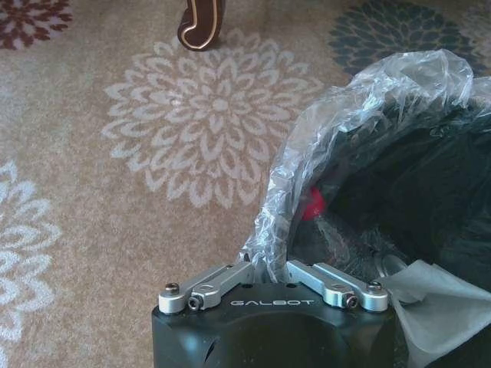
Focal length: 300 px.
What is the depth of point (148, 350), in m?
0.435
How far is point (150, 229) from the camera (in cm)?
50.6
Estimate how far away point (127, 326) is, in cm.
44.5
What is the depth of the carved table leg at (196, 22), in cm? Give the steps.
True size ~ 8.7 cm
Opposite edges: (181, 20), (220, 27)
Size in the image = sqrt((220 - 181)**2 + (27 - 20)**2) = 40 px
Depth = focal length * true size / size in the image = 300 * 8.7 / 40 = 65.2 cm
